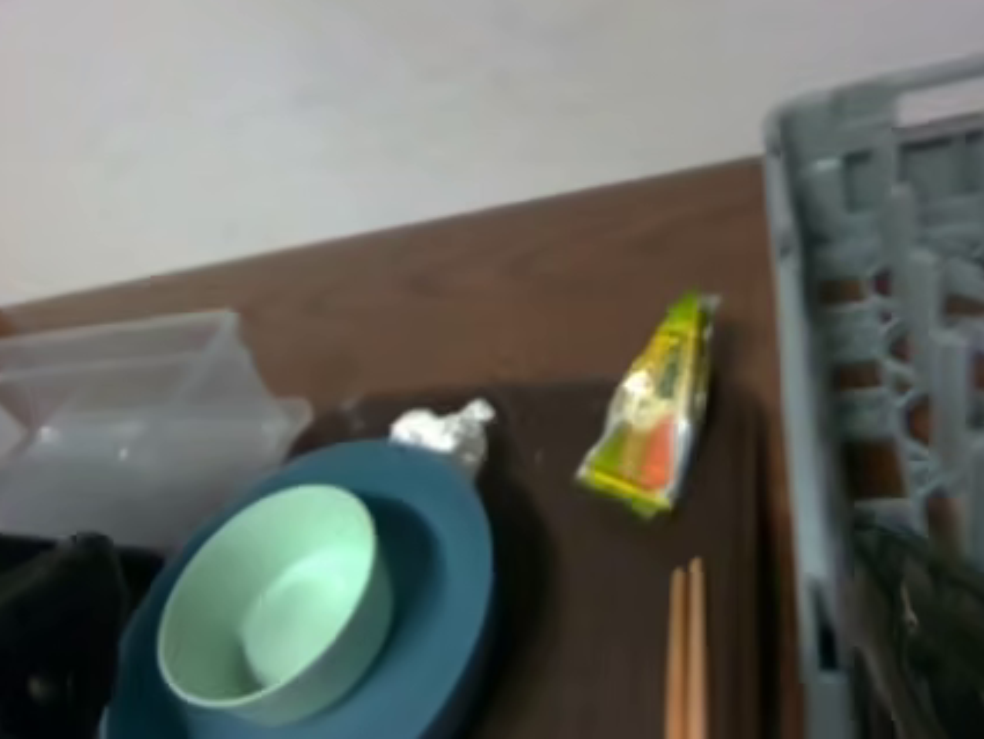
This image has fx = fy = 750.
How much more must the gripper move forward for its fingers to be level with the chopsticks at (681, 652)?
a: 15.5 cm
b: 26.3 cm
a: 15.5 cm
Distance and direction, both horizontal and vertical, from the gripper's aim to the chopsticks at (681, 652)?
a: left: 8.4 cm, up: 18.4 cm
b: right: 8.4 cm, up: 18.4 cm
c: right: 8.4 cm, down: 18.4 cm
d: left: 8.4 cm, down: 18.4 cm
c: right: 8.4 cm, down: 18.4 cm
